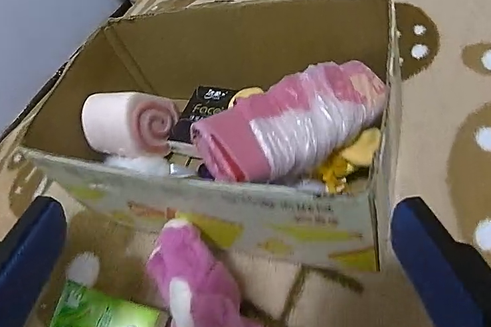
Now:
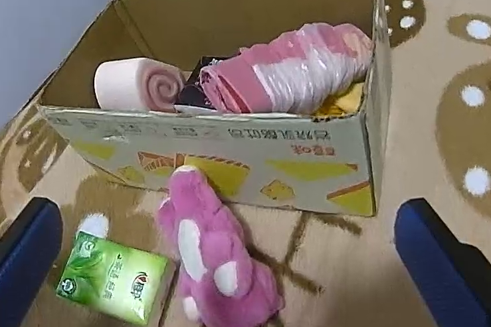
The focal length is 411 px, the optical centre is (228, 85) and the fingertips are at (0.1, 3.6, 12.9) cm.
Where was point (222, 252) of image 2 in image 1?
[215, 316]
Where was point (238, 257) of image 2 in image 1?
[231, 323]
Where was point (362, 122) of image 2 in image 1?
[369, 201]
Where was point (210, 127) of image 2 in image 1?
[202, 191]
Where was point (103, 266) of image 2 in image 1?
[91, 318]
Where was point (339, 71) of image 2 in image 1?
[346, 121]
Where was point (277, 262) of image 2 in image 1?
[273, 318]
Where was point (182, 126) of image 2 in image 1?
[171, 187]
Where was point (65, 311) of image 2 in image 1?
out of view
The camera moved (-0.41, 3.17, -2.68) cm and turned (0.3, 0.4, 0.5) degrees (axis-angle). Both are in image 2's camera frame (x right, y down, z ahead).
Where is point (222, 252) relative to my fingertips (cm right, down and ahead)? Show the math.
In image 1: (215, 316)
Lens distortion: too large to triangulate
Depth by eye ≈ 22.1 cm
Right of the camera ≈ -0.3 cm
Down from the camera ≈ 9.5 cm
Offset = (right, down, depth) − fingertips = (-0.3, 9.5, 22.1) − (0.1, 3.6, 12.9) = (-0.4, 5.9, 9.2) cm
If I closed now, would that point be between the fingertips? no
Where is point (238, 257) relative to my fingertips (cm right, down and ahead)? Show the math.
In image 1: (231, 323)
Lens distortion: too large to triangulate
Depth by eye ≈ 21.6 cm
Right of the camera ≈ 0.5 cm
Down from the camera ≈ 9.6 cm
Offset = (right, down, depth) − fingertips = (0.5, 9.6, 21.6) − (0.1, 3.6, 12.9) = (0.4, 6.0, 8.7) cm
If I closed now, would that point be between the fingertips? no
